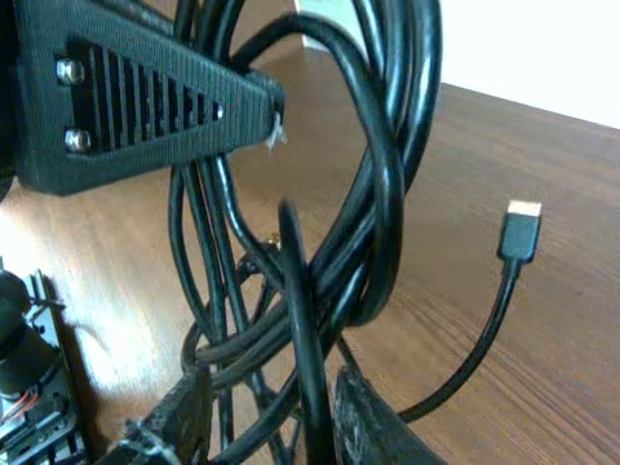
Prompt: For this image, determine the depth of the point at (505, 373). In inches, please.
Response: 15.2

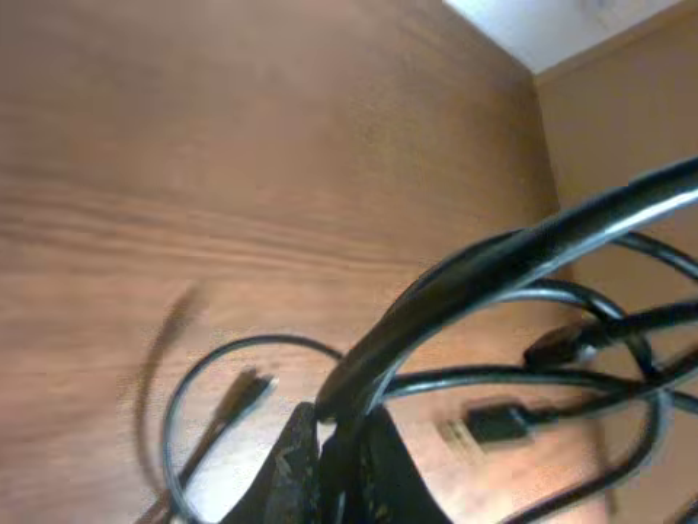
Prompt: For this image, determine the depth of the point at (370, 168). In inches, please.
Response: 19.4

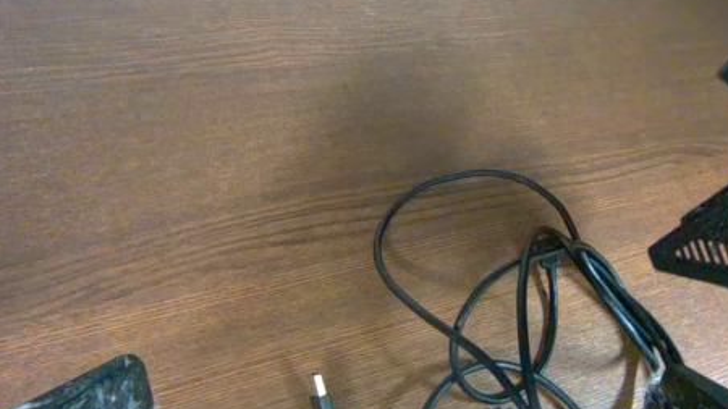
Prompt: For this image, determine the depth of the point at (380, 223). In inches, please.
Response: 15.3

